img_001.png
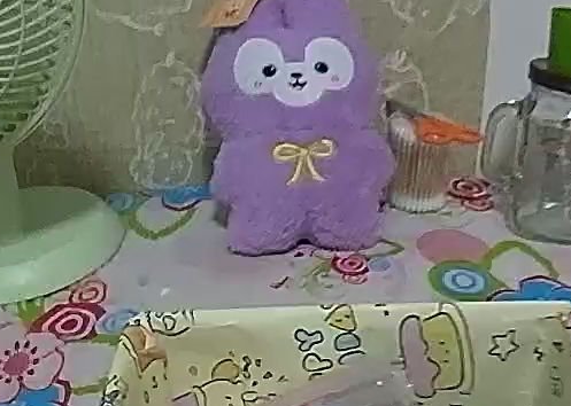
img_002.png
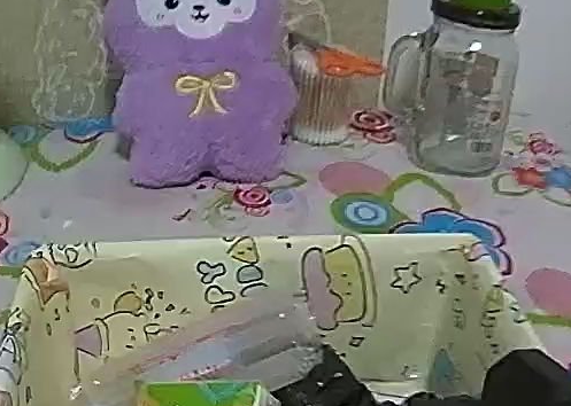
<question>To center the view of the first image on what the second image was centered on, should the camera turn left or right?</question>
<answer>right</answer>
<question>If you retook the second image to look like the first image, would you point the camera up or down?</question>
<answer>up</answer>
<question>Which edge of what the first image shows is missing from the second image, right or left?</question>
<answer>left</answer>
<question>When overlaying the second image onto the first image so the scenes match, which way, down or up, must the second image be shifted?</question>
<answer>down</answer>
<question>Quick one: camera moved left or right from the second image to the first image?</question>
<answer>left</answer>
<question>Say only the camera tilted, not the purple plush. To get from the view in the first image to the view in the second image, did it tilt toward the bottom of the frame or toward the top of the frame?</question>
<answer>toward the bottom of the frame</answer>
